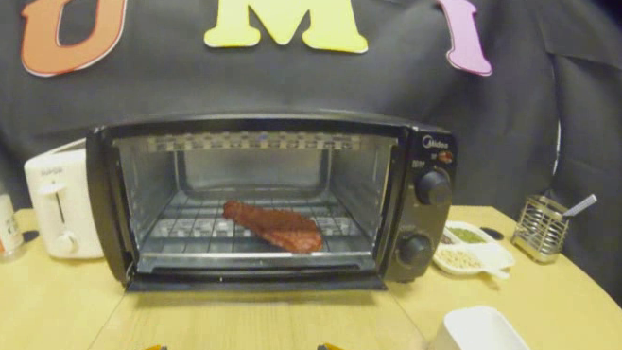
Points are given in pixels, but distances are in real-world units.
dist the spot at x=139, y=29 to the spot at x=139, y=131 - 47.6 cm
measured depth of the spot at x=139, y=131 - 22.6 cm
the spot at x=217, y=97 distance to camera - 58.5 cm
camera-nearest of the spot at x=139, y=29 and the spot at x=367, y=180 - the spot at x=367, y=180
